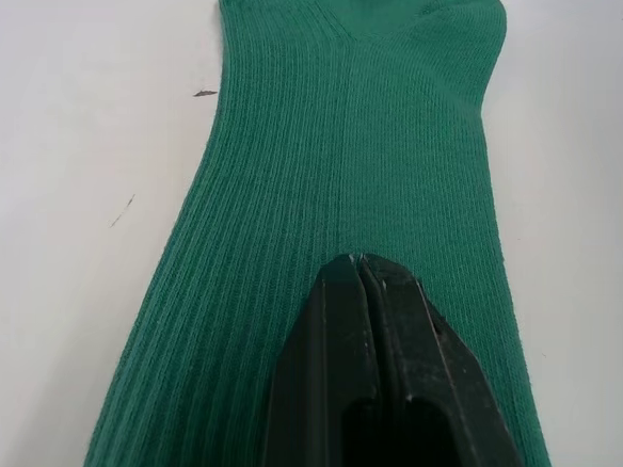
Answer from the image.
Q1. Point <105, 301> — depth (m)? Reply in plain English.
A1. Depth: 0.106 m.

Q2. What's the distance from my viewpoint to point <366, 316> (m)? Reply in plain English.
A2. Point <366, 316> sits about 0.067 m away.

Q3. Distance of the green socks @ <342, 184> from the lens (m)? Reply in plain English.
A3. 0.108 m from the camera.

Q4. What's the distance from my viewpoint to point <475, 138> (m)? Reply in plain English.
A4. Point <475, 138> sits about 0.122 m away.

